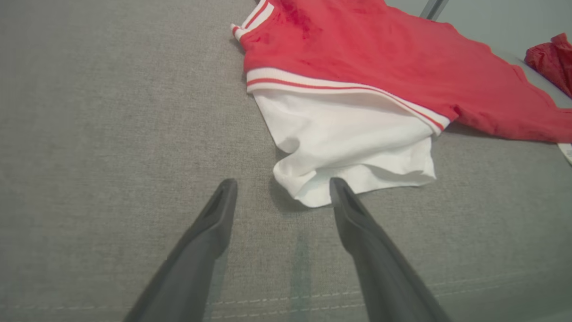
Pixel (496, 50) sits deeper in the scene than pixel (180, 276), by 38 centimeters.
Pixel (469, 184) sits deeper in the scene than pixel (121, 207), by 6 centimeters.
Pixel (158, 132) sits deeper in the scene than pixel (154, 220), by 2 centimeters.
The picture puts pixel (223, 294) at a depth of 11 centimeters.
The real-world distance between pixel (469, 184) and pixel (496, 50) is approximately 44 centimeters.
